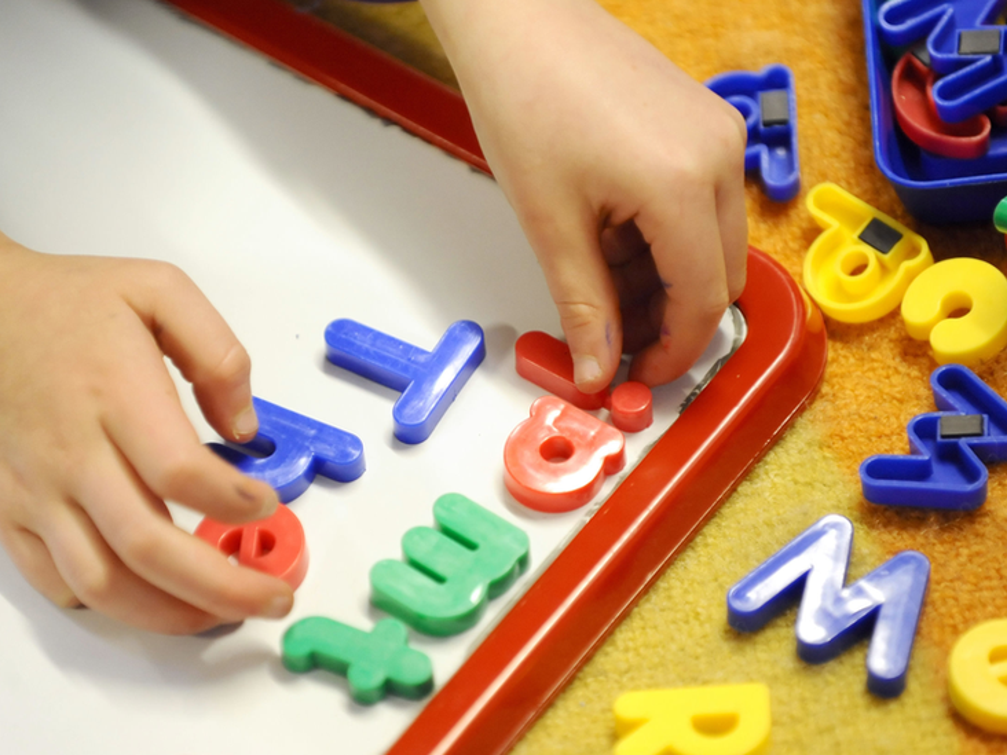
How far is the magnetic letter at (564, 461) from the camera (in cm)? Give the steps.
Edges: (503, 453), (625, 453)
Physical size ≈ 2.7 cm
Size in pixels = 625 - 503 = 122 px
Focal length ≈ 3060 px
Distance from the camera = focal length · physical size / size in pixels = 3060 · 2.7 / 122 = 67.7 cm
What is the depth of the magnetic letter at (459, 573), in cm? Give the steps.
Edges: (498, 516), (401, 620)
Physical size ≈ 3.2 cm
Size in pixels = √((498 - 401)² + (620 - 516)²) = 142 px
Distance from the camera = focal length · physical size / size in pixels = 3060 · 3.2 / 142 = 69.0 cm
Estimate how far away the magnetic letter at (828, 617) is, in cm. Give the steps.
Edges: (728, 591), (906, 672)
Physical size ≈ 4.3 cm
Size in pixels = √((906 - 728)² + (672 - 591)²) = 196 px
Distance from the camera = focal length · physical size / size in pixels = 3060 · 4.3 / 196 = 67.1 cm
